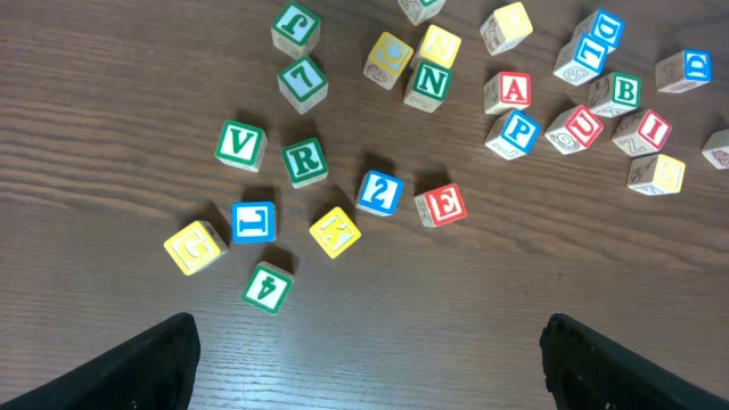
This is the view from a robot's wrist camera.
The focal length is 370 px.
Horizontally in the image, the yellow cube at (439, 46) is, relative to the blue-edged block at (254, 214), to the right.
Toward the blue-edged block at (254, 214), the yellow cube at (439, 46) must move in the image in this vertical direction: down.
